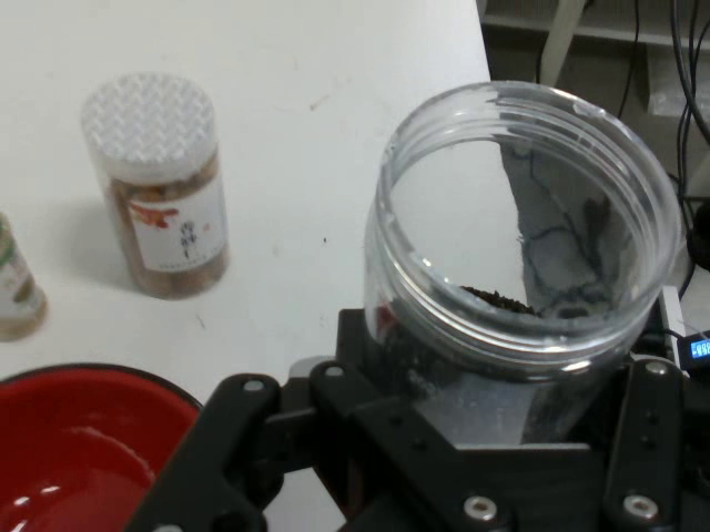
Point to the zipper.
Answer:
I can't see the zipper here.
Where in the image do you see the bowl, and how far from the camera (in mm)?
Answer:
column 79, row 454, 330 millimetres
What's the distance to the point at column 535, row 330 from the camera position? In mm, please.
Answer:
137 millimetres
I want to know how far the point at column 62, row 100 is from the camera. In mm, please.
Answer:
503 millimetres
